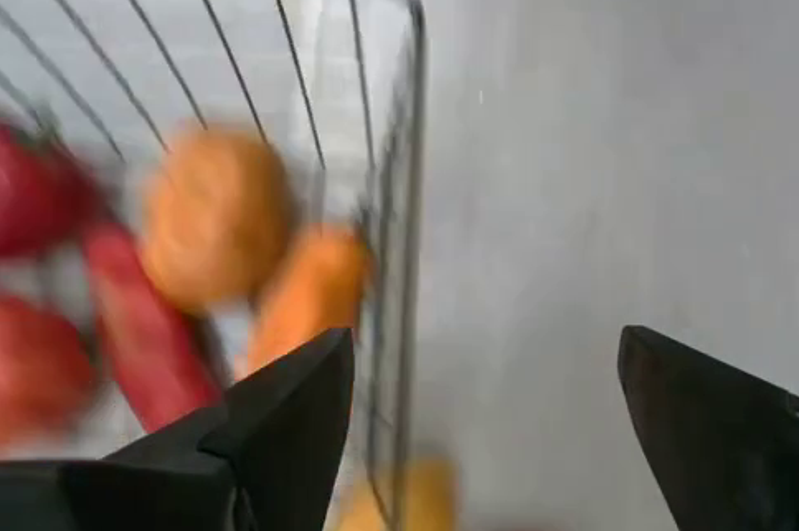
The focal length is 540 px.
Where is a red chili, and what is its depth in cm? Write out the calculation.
Position in the image: (144, 330)
Edge pixels: (104, 337), (172, 307)
Span in the image = √((172 - 104)² + (337 - 307)²) = 74 px
Actual span ≈ 3.5 cm
Distance from the camera = focal length · actual span / span in the image = 540 · 3.5 / 74 = 25.5 cm
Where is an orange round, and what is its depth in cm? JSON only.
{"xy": [210, 215], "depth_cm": 24.0}
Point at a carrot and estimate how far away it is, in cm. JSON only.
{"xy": [309, 289], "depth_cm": 25.3}
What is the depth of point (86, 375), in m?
0.239
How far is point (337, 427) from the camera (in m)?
0.094
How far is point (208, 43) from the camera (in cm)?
31.8
